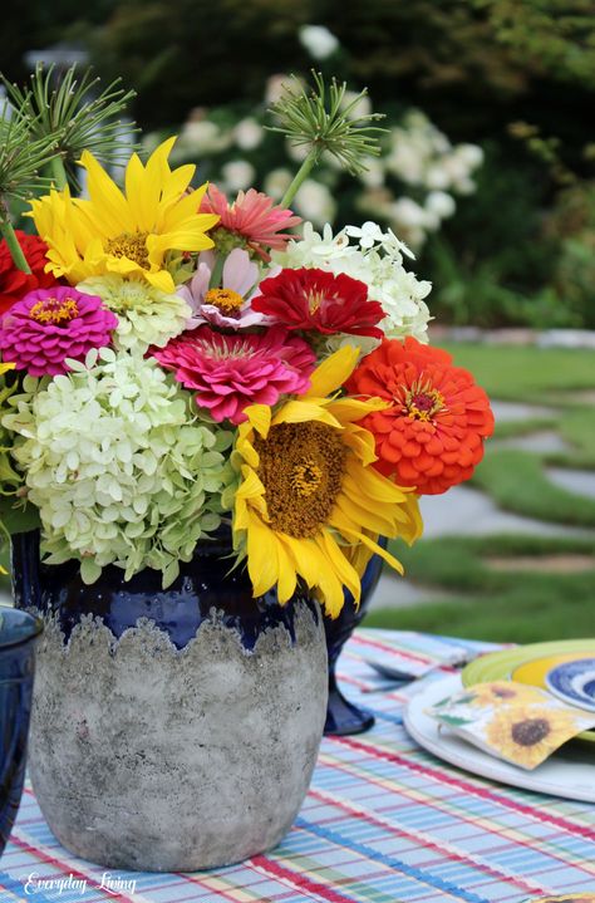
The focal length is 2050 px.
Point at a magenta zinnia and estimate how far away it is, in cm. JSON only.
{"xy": [239, 368], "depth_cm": 122.1}
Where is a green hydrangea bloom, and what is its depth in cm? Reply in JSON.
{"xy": [118, 466], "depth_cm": 118.8}
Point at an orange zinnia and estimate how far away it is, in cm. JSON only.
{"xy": [423, 415], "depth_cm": 124.4}
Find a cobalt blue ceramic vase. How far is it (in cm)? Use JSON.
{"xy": [171, 710], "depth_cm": 122.8}
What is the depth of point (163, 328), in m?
1.223
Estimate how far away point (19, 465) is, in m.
1.231
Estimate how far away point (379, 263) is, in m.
1.307
